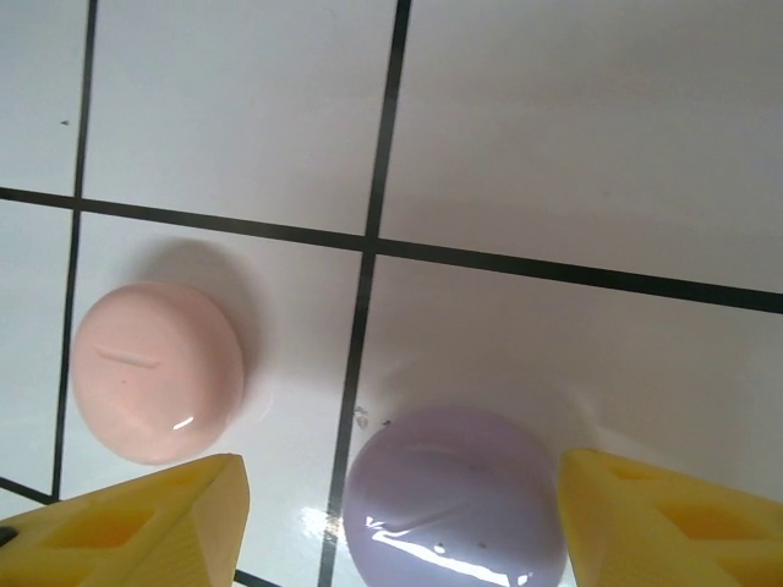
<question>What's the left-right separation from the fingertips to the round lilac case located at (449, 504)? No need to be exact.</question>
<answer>1 cm right</answer>
